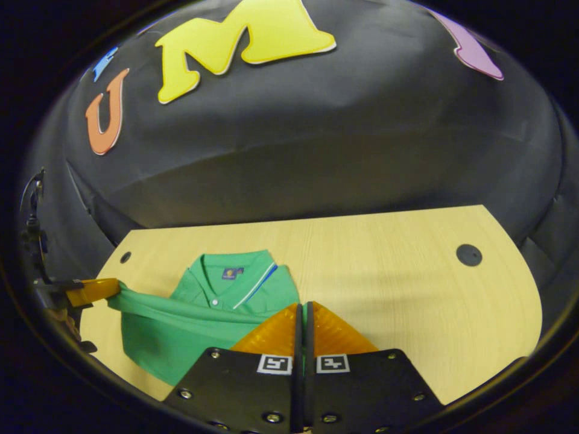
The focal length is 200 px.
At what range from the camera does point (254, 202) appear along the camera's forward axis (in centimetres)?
39.5

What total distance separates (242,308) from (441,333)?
286 mm

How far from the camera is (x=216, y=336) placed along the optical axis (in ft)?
0.653

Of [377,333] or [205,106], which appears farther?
[205,106]

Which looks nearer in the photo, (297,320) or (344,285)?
(297,320)

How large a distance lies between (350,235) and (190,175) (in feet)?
1.138

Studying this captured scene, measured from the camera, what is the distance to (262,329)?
0.098m

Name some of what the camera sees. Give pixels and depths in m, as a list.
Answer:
- shirt (183, 329): 0.209 m

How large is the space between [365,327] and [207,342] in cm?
20.8

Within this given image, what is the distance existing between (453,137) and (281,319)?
0.396 meters

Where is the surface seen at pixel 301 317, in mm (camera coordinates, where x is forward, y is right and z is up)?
(113, 7, -76)

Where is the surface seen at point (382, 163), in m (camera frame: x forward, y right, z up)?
(0.296, 0.157, 0.106)

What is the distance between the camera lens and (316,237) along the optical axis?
348 mm

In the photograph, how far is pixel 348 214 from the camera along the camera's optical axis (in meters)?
0.387

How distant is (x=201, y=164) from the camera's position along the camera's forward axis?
13.56 inches

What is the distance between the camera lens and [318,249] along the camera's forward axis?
0.322 meters

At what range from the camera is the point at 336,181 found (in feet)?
1.102

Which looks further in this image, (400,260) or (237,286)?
(237,286)
